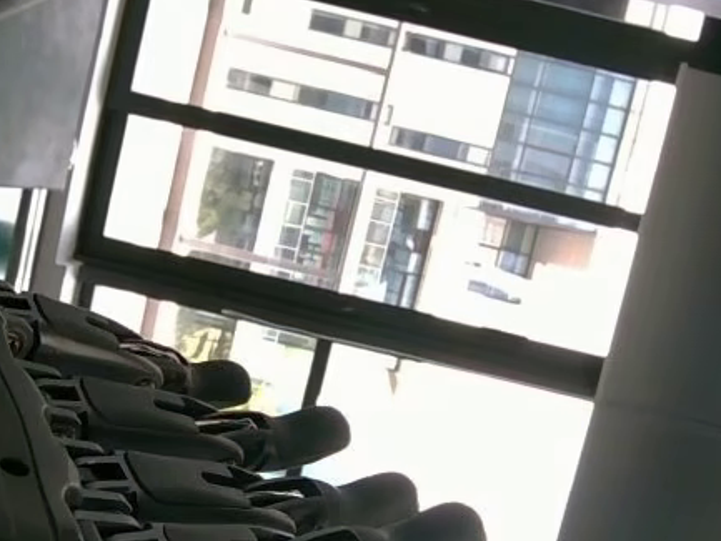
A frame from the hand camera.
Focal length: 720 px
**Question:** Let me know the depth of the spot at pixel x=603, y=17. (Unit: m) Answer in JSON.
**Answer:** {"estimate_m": 2.13}

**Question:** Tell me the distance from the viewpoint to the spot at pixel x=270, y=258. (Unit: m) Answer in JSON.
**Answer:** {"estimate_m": 2.24}

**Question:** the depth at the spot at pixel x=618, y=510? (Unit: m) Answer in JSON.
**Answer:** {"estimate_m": 2.18}

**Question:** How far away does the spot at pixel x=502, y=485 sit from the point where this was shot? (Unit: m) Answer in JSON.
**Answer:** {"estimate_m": 2.30}

